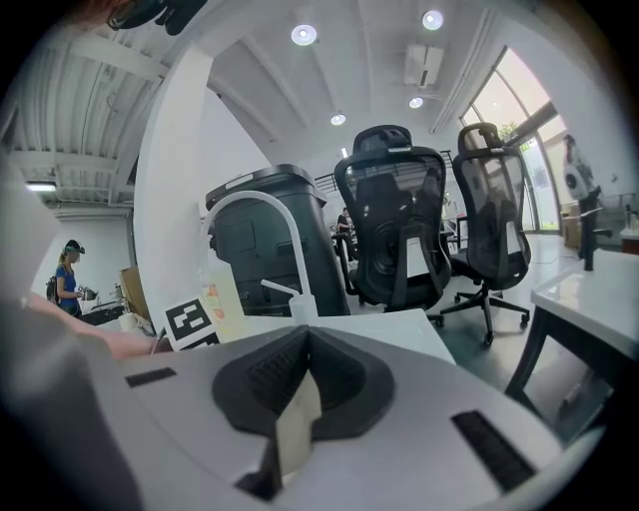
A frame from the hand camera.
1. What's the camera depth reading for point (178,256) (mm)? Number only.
456
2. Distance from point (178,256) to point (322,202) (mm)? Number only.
647
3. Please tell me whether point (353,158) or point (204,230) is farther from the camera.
point (353,158)
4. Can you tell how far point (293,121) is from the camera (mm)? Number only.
3991
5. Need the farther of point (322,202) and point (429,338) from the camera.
point (322,202)
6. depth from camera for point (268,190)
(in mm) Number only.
565
